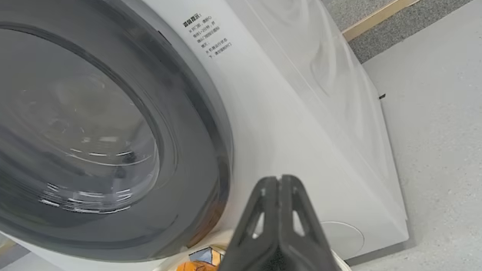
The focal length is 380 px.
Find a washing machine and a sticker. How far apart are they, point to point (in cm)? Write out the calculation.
Washing machine: pixel (85, 61), depth ≈ 42.2 cm
Sticker: pixel (201, 26), depth ≈ 39.7 cm
Offset in the image plane ≈ 13.9 cm
Depth offset = 42.2 - 39.7 = 2.5 cm
Distance = sqrt(offset in the image plane^2 + depth offset^2) = sqrt(13.9^2 + 2.5^2) = 14.1 cm
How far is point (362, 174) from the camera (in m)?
0.530
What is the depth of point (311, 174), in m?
0.519
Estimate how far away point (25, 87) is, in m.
0.494
